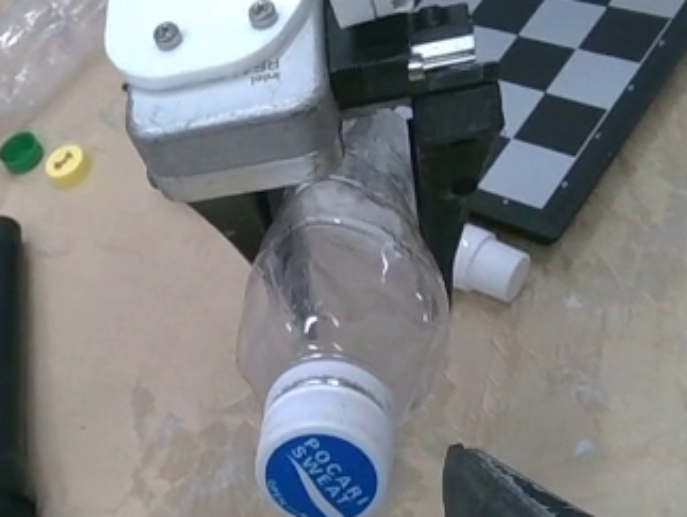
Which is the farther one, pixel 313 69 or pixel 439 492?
pixel 439 492

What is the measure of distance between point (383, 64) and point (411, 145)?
3.06 inches

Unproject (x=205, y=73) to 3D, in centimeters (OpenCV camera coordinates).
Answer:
(-2.7, -3.6, 16.2)

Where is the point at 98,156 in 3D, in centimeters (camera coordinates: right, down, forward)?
(-16.9, -7.0, 56.3)

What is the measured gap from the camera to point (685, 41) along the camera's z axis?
0.476 meters

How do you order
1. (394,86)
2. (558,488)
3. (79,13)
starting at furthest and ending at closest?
(79,13), (558,488), (394,86)

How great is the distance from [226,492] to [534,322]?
0.171 m

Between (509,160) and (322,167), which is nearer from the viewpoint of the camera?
(322,167)

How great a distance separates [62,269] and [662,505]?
1.177ft

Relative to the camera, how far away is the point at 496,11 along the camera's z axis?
0.520 metres

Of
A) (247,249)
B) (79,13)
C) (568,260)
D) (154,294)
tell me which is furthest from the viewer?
(79,13)

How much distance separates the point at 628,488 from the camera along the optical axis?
356 mm

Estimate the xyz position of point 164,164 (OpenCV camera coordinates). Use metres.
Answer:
(-0.037, -0.019, 0.171)

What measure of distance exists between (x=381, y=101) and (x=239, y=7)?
0.053m

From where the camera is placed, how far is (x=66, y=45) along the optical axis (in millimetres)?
612

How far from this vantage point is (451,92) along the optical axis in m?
0.215

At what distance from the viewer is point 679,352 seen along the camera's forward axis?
0.388 m

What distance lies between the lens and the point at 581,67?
0.478m

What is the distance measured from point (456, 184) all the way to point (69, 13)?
17.67 inches

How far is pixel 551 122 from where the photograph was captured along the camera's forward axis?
0.459 meters

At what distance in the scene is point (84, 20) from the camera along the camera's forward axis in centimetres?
61.3

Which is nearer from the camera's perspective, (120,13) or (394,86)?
(120,13)

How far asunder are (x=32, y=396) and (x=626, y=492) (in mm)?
313
